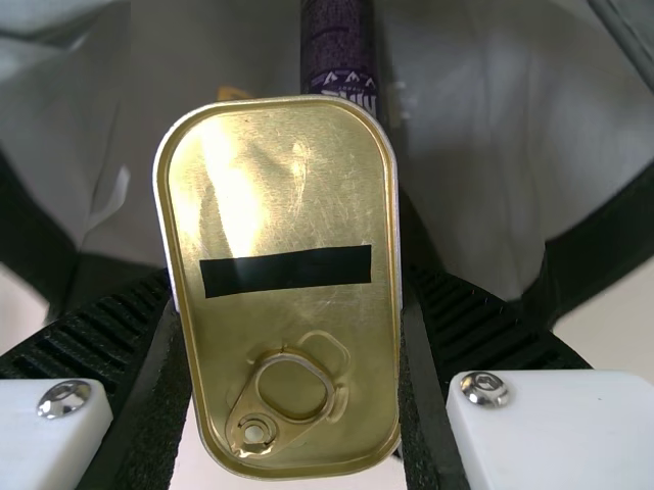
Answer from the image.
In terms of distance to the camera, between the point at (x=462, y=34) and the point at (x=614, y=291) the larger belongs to the point at (x=462, y=34).
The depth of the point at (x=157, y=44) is 33.3 centimetres.
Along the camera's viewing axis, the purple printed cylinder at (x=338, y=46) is 26.6 centimetres out.
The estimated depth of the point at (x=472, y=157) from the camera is 28.3 centimetres.
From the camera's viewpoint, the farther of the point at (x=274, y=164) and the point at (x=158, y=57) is the point at (x=158, y=57).
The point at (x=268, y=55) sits 32.4 centimetres from the camera.
